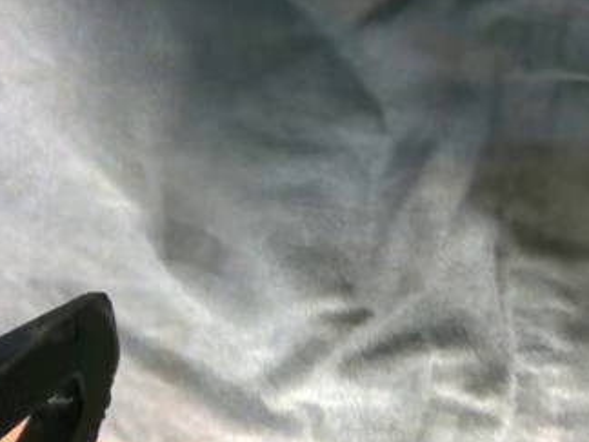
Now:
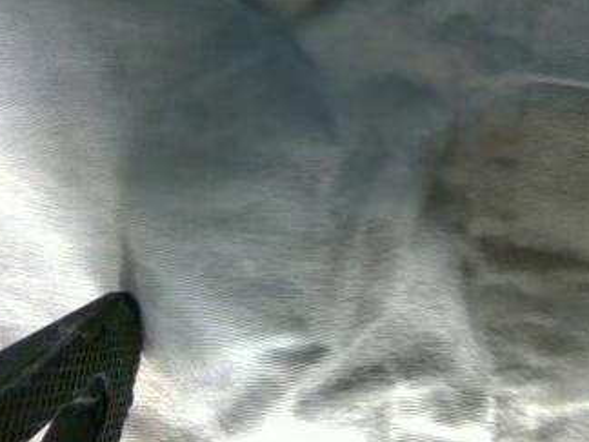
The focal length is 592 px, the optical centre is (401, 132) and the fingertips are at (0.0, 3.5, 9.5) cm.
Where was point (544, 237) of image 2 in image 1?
[571, 228]
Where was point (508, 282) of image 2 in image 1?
[537, 267]
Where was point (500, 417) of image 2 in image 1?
[521, 394]
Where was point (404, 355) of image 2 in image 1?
[440, 327]
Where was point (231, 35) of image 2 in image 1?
[301, 33]
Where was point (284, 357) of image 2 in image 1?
[332, 319]
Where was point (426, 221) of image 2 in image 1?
[466, 205]
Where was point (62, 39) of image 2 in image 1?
[158, 28]
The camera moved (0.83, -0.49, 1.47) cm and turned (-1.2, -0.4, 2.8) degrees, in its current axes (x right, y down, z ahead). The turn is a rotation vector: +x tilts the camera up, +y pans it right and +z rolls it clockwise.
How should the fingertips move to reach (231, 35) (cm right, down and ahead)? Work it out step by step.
Match in image 1: (301, 33)
Lens distortion: small
Corrected for the turn = (301, 33) rotated by (1.2, 0.4, -2.8) degrees = (300, 25)
Disparity in x = 300 - 231 = 69 px
Pixels from centre = 300 - 401 = -101 px
Depth = (focal length * move right - pixels from centre * move ahead) / disparity = (592 * 0.83 - (-101) * 1.47) / 69 = (491.36 - (-148.47)) / 69 = 639.83 / 69 = 9.3 cm
Right of the camera = (x - centre x) * depth / focal length = (231 - 401) * 9.3 / 592 = -2.7 cm
Down from the camera = (y - centre y) * depth / focal length = (35 - 132) * 9.3 / 592 = -1.5 cm
Offset = (right, down, depth) - fingertips = (-2.7, -1.5, 9.3) - (0.0, 3.5, 9.5) = (-2.7, -5.0, -0.2) cm
Between the fingers? no
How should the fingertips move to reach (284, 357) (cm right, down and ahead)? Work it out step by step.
Match in image 1: (332, 319)
Lens distortion: small
Corrected for the turn = (332, 319) rotated by (1.2, 0.4, -2.8) degrees = (345, 308)
Disparity in x = 345 - 284 = 61 px
Pixels from centre = 345 - 401 = -56 px
Depth = (focal length * move right - pixels from centre * move ahead) / disparity = (592 * 0.83 - (-56) * 1.47) / 61 = (491.36 - (-82.32)) / 61 = 573.68 / 61 = 9.4 cm
Right of the camera = (x - centre x) * depth / focal length = (284 - 401) * 9.4 / 592 = -1.9 cm
Down from the camera = (y - centre y) * depth / focal length = (357 - 132) * 9.4 / 592 = 3.6 cm
Offset = (right, down, depth) - fingertips = (-1.9, 3.6, 9.4) - (0.0, 3.5, 9.5) = (-1.9, 0.1, -0.1) cm
Between the fingers? yes
